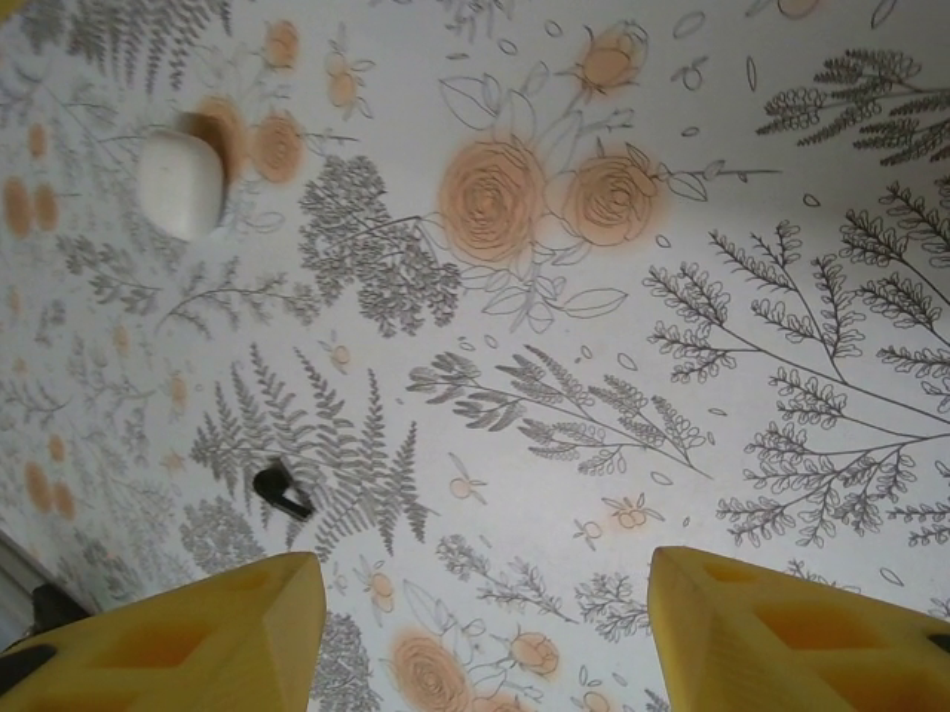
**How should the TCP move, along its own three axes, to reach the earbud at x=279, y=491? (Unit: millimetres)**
left: 92 millimetres, down: 98 millimetres, forward: 146 millimetres

